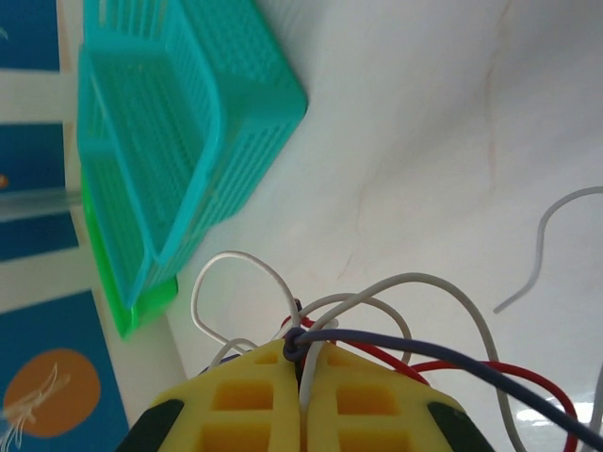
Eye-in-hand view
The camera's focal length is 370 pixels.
- Depth estimate for point (x=249, y=105), please. Report lengths in millimeters. Digits only.
= 259
- which is nearer, point (x=478, y=340) or point (x=278, y=135)
= point (x=478, y=340)
- Estimate the camera's range to point (x=220, y=56). Report lengths in millimeters. Digits only.
= 256
- From the camera's point of view, how much farther is point (x=329, y=137) than point (x=381, y=96) (millimeters)? Digits only.
= 48
- Could you estimate how far point (x=99, y=262) is from the camera (millimeters)? Digits only.
= 869
- Quick check: how far is point (x=381, y=96) from point (x=329, y=137) (millimeters)? Digits only.
= 60
- Find the real distance, not the image one, between point (x=249, y=105) and point (x=220, y=56). Report lengths in millimeters. Digits only.
= 40
